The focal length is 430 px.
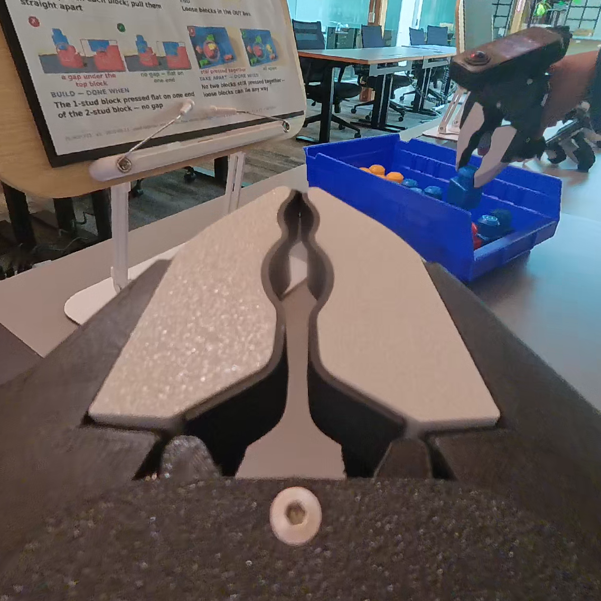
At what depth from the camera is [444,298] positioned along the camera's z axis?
8.7 centimetres

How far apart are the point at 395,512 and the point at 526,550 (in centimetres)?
1.4

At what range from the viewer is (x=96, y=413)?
68 mm

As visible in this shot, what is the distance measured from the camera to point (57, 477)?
0.061m

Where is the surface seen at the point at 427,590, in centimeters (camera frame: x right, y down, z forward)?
(1.3, 2.8, 5.0)

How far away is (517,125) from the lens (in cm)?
44.0

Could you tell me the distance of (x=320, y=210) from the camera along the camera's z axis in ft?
0.360

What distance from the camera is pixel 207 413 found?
2.70 inches

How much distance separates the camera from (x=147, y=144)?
32.0cm

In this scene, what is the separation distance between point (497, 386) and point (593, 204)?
0.878m

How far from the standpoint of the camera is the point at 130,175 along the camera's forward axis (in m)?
0.315

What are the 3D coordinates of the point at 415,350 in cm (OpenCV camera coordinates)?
(2.0, 0.7, 7.7)

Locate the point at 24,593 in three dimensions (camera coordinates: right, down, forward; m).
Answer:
(-0.028, 0.028, 0.049)

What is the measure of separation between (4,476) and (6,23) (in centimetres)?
29.7

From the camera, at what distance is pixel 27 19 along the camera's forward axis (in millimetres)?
243
